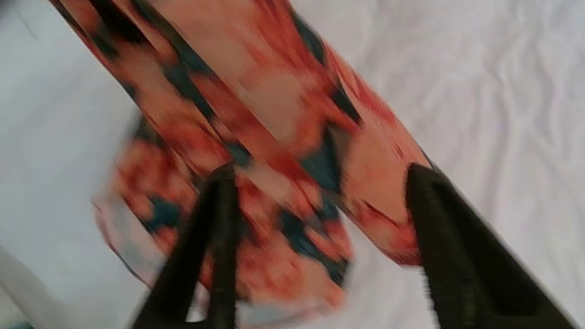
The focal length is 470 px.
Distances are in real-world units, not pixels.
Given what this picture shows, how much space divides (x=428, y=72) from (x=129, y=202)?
478mm

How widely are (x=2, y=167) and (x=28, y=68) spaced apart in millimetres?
171

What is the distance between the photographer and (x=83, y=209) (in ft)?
2.33

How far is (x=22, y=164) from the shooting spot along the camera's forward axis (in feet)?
2.44

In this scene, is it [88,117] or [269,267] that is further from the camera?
[88,117]

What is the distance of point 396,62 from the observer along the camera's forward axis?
2.271 feet

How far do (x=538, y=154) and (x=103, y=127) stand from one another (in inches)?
25.04

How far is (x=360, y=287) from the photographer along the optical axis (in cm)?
61.9

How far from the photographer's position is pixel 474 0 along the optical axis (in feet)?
2.29

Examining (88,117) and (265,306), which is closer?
(265,306)

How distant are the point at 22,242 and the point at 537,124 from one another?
2.549 ft

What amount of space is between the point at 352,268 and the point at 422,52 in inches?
12.90

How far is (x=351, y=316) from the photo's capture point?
0.61 meters

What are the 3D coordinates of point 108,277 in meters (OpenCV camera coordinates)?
(-0.274, 0.168, 0.679)

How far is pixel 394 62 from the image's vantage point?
0.69 metres

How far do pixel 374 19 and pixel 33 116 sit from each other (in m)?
0.57

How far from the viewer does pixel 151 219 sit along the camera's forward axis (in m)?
0.69

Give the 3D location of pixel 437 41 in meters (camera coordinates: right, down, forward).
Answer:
(0.210, -0.178, 0.690)

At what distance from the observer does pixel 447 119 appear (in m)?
0.66

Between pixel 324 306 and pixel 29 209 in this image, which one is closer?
pixel 324 306

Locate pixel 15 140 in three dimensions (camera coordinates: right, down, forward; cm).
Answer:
(-45.2, -3.8, 75.6)
